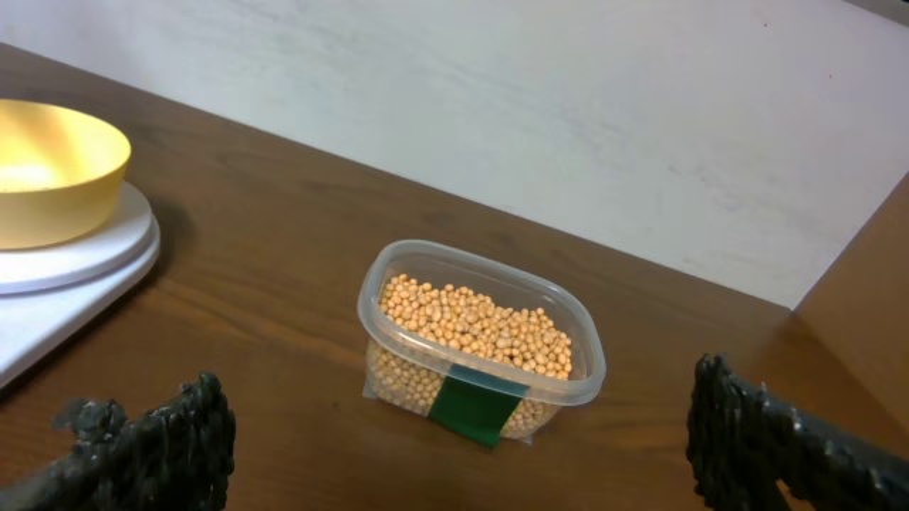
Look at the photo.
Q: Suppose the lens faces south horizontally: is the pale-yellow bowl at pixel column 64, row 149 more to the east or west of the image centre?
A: East
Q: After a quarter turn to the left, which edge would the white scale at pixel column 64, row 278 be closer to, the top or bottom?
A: Bottom
